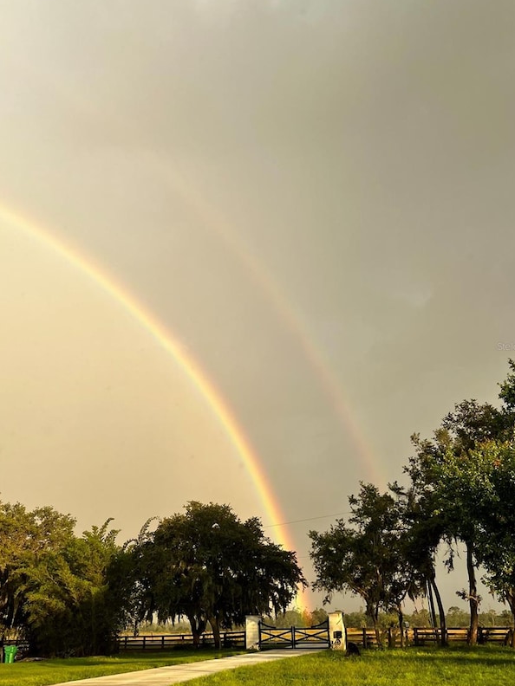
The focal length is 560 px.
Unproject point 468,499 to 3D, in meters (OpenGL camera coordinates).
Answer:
(7.62, -5.65, -20.17)

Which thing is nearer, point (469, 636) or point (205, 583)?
point (469, 636)

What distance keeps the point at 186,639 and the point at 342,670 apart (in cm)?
3234

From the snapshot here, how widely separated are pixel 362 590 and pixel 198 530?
13.5m

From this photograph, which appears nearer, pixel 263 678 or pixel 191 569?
pixel 263 678

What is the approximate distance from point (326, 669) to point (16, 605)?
118ft

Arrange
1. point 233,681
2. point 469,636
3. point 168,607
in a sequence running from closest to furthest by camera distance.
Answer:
1. point 233,681
2. point 469,636
3. point 168,607

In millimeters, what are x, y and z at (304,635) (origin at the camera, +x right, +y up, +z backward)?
(2665, -16466, -31488)

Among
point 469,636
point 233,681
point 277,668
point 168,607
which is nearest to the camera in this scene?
point 233,681

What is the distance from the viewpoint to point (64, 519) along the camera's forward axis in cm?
5060

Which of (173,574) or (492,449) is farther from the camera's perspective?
(173,574)

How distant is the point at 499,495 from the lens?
19.8m

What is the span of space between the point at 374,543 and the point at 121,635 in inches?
834

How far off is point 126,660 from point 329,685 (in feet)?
66.1

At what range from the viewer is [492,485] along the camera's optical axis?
19507mm

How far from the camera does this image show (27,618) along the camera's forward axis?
44329 mm

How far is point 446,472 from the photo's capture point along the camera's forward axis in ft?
69.6

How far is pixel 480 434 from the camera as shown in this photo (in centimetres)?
3463

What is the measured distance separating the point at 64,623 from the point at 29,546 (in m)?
11.3

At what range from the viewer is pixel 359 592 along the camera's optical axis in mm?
38701

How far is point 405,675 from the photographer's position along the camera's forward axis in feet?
53.6

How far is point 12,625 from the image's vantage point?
4637 centimetres

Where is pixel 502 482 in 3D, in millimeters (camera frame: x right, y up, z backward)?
(8658, -4954, -19737)
